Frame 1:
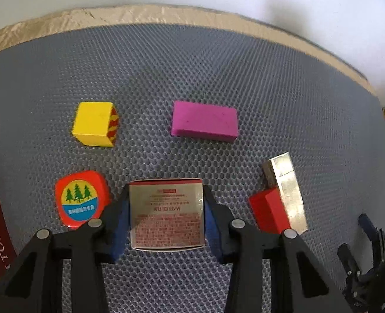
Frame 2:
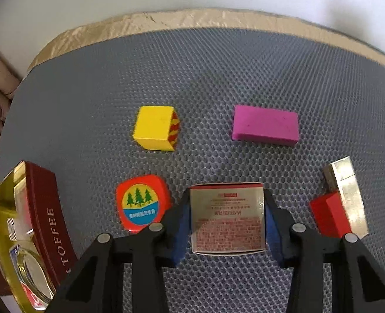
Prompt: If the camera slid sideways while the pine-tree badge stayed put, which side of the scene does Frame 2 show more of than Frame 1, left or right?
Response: Left.

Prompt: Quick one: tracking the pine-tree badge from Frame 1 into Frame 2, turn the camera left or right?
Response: Right.

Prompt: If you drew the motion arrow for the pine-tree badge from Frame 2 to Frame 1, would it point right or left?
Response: Left.

